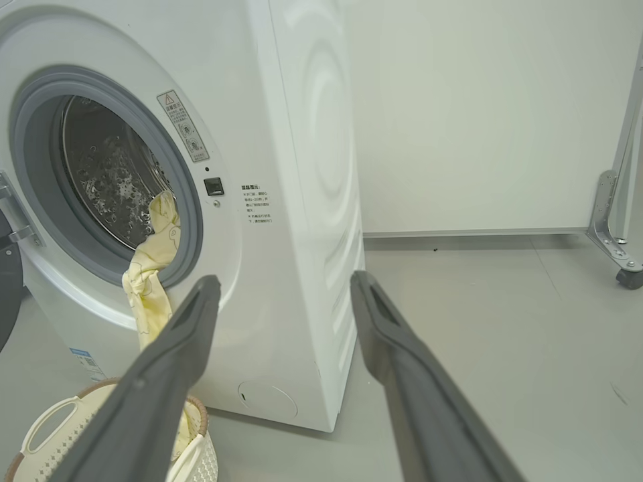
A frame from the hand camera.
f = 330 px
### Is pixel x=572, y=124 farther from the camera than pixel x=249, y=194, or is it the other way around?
Farther: pixel x=572, y=124

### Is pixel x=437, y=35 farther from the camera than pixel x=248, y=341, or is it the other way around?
Farther: pixel x=437, y=35

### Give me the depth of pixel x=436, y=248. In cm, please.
The camera is 109.6 centimetres from pixel x=436, y=248.

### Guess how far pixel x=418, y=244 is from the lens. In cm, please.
Its depth is about 113.2 centimetres.

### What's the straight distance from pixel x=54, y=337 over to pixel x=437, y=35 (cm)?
Around 133.1 centimetres, point to point.

